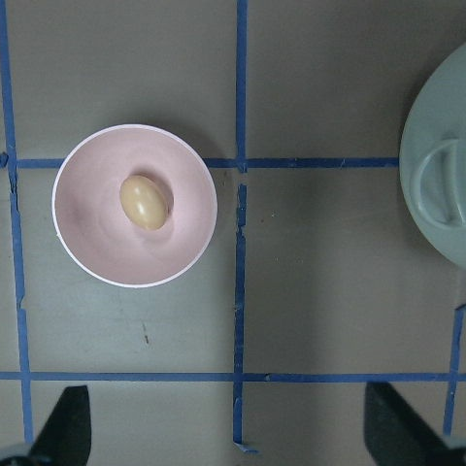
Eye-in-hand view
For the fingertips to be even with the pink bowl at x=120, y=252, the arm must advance 0.30 m.
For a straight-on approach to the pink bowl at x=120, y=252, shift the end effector 0.08 m to the left and 0.01 m up.
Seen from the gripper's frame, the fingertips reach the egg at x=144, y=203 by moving 0.06 m to the left, 0.06 m up and 0.28 m forward.
